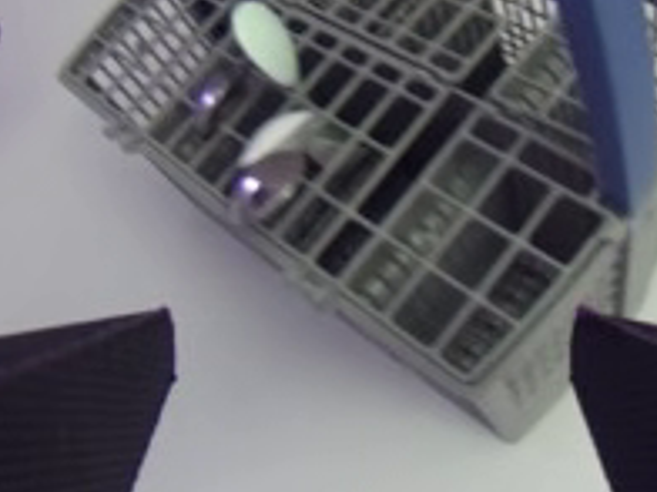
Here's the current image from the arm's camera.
Q1. Order point <145, 282> and point <363, 272> by distance to the camera: which is closest?
A1. point <363, 272>

Q2. Estimate, in the real 3D scene, the distance from point <481, 195> to point <145, 282>.
A2. 226 mm

Q3. I'm checking: point <491, 175> further than 300 mm from the camera? Write 1 for yes and 0 for no.
A3. 0

Q4. Tell me the distance from the viewpoint to point <601, 21>.
A4. 131 mm

Q5. does point <460, 229> exceed 100 mm in distance from the camera
Write 1 for yes and 0 for no.
A5. 1

Q6. Range to point <481, 195>?
A6. 207 mm

Q7. What is the direct line distance between point <625, 282> and point <601, 21>?
A7. 125 mm

